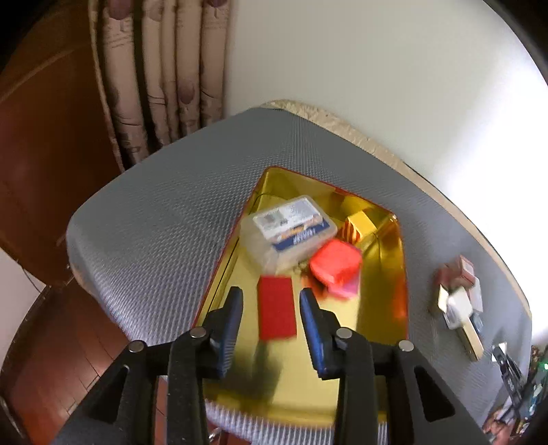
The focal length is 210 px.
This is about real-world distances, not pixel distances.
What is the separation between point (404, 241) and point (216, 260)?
0.914 feet

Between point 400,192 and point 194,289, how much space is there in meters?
0.40

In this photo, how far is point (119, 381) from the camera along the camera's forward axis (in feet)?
0.15

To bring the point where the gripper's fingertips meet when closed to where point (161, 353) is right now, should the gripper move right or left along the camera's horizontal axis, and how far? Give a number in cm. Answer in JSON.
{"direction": "left", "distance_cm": 4.4}

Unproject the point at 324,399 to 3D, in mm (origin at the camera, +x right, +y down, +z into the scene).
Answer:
(54, 165, 158)

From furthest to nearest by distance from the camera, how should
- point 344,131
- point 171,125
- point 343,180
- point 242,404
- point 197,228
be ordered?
point 171,125 → point 344,131 → point 343,180 → point 197,228 → point 242,404

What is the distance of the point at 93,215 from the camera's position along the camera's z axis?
22.5 cm

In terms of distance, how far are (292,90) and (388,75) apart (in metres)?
0.28

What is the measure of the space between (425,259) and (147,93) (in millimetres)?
773

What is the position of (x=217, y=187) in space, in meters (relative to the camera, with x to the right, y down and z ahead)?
(-0.074, -0.066, 0.283)

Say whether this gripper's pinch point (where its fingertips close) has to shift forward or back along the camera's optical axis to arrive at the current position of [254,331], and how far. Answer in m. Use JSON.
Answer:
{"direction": "forward", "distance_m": 0.058}

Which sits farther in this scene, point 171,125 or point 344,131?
point 171,125

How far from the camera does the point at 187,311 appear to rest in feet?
0.62

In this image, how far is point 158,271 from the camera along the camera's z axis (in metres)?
0.20

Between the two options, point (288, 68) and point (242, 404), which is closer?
point (242, 404)

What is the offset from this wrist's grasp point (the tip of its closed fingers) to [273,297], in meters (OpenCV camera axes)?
(0.003, 0.024, 0.058)

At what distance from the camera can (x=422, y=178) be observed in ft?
1.43

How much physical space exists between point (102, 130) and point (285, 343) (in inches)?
29.35

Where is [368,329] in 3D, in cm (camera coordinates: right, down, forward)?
(11.0, 10.7, 20.1)

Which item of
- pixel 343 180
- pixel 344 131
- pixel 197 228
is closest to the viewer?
pixel 197 228

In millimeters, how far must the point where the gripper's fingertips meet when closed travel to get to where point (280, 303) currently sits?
63

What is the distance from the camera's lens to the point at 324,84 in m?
0.44

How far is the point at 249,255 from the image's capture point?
0.23 meters

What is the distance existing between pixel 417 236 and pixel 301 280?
0.777 ft

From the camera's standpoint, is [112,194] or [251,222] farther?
[112,194]

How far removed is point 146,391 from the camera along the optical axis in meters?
0.05

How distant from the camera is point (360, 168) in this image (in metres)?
0.37
